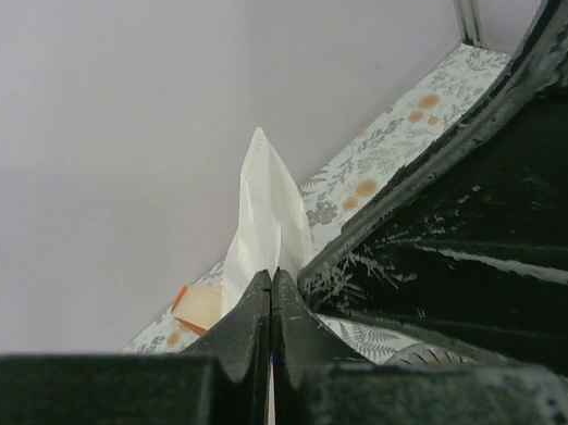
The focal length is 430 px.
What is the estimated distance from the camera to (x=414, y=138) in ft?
2.56

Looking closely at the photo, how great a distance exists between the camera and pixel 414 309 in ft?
0.36

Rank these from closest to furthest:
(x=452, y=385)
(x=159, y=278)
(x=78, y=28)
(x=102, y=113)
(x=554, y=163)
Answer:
(x=452, y=385)
(x=554, y=163)
(x=78, y=28)
(x=102, y=113)
(x=159, y=278)

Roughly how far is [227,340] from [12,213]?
25.59 inches

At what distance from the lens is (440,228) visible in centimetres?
10.0

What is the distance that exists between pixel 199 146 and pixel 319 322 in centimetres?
64.6

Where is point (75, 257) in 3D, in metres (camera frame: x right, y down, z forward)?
(-0.342, 0.073, 0.688)

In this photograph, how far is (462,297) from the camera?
102 mm

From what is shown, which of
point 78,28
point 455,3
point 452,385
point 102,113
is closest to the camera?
point 452,385

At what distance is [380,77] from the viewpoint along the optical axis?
2.735ft

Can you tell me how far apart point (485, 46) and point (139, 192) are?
0.74 m

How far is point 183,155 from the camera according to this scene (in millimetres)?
705

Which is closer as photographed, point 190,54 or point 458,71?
point 190,54

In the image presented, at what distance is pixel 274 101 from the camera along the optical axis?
0.74m

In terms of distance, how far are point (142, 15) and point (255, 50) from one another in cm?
17.9

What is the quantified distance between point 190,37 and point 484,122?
620 millimetres

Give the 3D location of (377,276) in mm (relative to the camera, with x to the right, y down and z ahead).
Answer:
(24, 17, 111)

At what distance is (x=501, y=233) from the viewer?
0.09m

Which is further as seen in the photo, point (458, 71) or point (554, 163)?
point (458, 71)

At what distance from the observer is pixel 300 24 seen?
2.308 ft

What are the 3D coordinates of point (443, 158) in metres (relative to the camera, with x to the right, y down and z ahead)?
(0.033, -0.011, 0.090)
